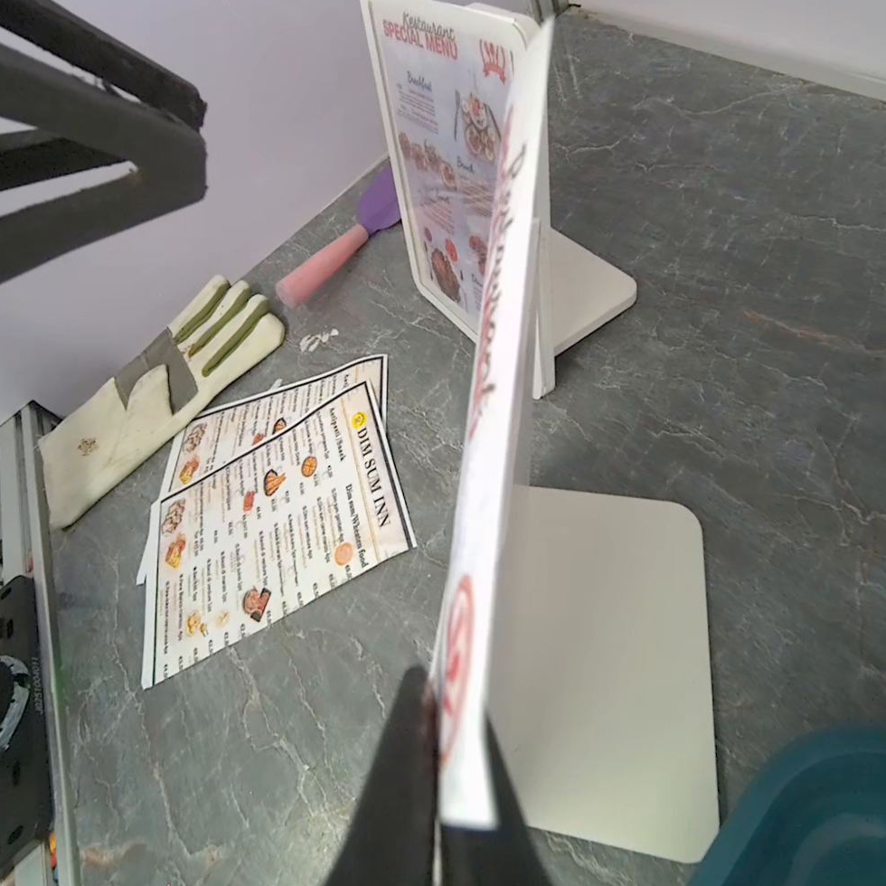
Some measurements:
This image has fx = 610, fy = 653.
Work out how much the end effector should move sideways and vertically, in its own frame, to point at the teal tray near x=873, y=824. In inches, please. 6.8 inches to the right, 6.7 inches down.
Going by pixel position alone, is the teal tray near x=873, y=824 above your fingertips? No.
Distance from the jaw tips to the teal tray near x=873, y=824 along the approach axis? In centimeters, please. 7.5 centimeters.
